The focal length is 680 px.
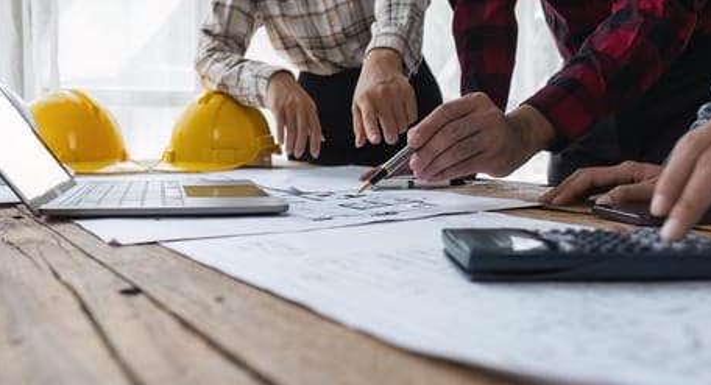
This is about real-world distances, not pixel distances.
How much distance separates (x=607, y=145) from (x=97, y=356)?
3.57 feet

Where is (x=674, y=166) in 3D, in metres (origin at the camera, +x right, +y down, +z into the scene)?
(0.17, -0.01, 0.36)

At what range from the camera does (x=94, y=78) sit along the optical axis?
7.48 feet

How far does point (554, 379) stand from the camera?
21 centimetres

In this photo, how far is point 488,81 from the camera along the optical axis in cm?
119

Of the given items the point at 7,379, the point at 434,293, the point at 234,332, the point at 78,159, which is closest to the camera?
the point at 7,379

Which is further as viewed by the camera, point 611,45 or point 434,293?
point 611,45

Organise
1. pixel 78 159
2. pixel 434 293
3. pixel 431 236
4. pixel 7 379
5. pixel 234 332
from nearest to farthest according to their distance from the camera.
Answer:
pixel 7 379, pixel 234 332, pixel 434 293, pixel 431 236, pixel 78 159

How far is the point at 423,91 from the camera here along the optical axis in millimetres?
1574

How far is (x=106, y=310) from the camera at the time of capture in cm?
30

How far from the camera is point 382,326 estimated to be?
0.27 m

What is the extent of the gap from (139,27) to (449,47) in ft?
4.42

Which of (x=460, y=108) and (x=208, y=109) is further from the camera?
(x=208, y=109)

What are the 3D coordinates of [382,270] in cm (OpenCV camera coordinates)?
(2, 4, 38)

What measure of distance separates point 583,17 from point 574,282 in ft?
2.97

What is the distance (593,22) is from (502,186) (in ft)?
1.27

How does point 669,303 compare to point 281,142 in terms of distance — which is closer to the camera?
point 669,303

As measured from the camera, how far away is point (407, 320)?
275mm

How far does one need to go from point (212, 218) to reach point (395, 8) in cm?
80

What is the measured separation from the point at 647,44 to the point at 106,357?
835 mm

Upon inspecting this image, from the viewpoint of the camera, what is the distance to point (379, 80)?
1083mm

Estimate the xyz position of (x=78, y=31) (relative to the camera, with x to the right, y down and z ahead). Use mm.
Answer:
(-911, -528, 2228)

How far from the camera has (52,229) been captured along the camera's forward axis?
0.53 m
